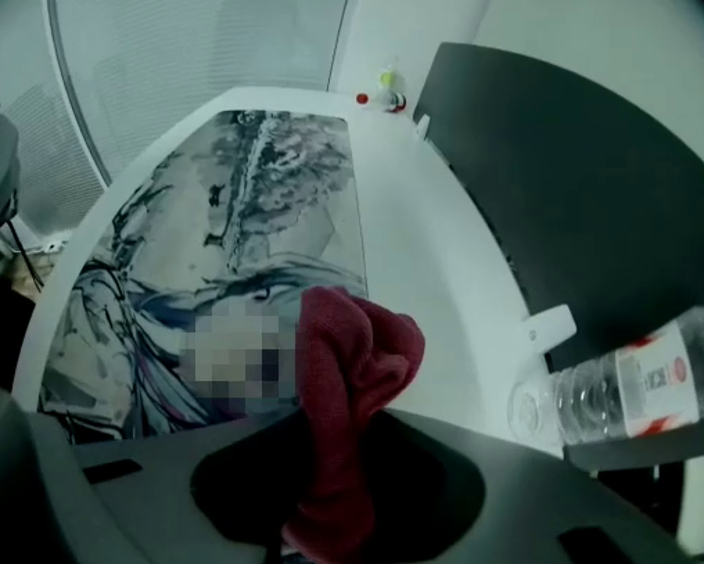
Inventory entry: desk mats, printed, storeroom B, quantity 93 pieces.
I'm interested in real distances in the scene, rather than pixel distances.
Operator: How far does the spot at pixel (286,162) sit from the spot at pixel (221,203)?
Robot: 11.7 centimeters
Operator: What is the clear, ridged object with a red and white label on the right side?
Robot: It is a transparent plastic bottle.
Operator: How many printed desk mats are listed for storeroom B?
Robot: 93 pieces
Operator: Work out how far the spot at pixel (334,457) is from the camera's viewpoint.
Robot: 7.4 centimeters
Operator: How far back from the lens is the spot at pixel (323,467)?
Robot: 7.2 centimeters
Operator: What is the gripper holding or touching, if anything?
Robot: A dark red cloth
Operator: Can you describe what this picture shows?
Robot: A gripper holds a dark red cloth over a white table with a large illustrated mat, with plastic bottles nearby and a dark panel along the right side.
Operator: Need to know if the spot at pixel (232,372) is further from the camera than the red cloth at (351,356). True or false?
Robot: True
